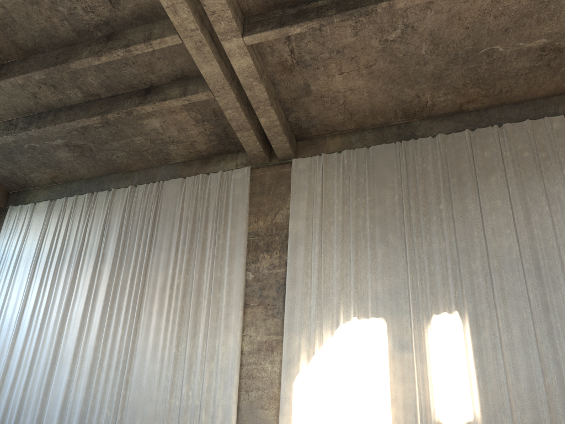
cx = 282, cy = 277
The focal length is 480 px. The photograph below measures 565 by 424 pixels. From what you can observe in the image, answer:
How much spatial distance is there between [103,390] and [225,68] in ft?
24.2

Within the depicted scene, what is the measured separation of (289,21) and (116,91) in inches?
179

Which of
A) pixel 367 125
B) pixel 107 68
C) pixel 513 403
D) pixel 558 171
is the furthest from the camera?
pixel 367 125

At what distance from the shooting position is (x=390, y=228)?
10.3m

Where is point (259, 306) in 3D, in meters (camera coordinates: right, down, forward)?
(-0.50, 0.64, 10.66)

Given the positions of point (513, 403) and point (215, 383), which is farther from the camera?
point (215, 383)

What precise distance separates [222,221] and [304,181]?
2202 mm

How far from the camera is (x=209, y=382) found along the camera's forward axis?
1010 cm

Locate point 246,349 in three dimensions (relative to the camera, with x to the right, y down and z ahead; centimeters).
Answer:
(-76, 154, 1033)

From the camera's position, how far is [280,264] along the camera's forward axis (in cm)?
1096

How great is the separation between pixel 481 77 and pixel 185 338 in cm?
848

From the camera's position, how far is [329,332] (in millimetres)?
9790

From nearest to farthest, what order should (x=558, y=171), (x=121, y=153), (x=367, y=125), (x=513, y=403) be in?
(x=513, y=403) → (x=558, y=171) → (x=367, y=125) → (x=121, y=153)

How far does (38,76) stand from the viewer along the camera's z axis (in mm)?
9979

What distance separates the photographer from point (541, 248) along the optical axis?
9179 millimetres

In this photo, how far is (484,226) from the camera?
9.76 m

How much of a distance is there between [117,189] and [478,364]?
1007 centimetres

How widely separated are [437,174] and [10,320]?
11071 mm

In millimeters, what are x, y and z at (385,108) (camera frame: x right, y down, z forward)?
(2365, -3885, 11147)

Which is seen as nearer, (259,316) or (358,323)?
(358,323)

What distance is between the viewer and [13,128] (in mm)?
11763

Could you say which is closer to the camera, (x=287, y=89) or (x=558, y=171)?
(x=558, y=171)

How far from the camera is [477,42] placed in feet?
31.1
